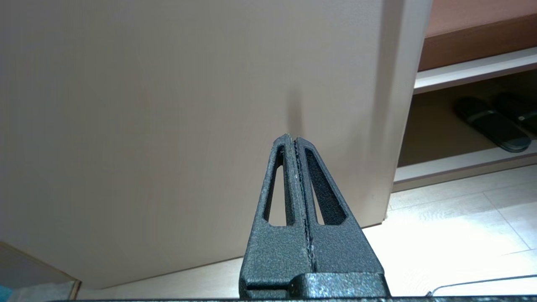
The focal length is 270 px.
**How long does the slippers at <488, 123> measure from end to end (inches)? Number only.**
10.5

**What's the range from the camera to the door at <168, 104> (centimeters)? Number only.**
44.2

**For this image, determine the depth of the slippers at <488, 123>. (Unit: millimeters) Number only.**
894

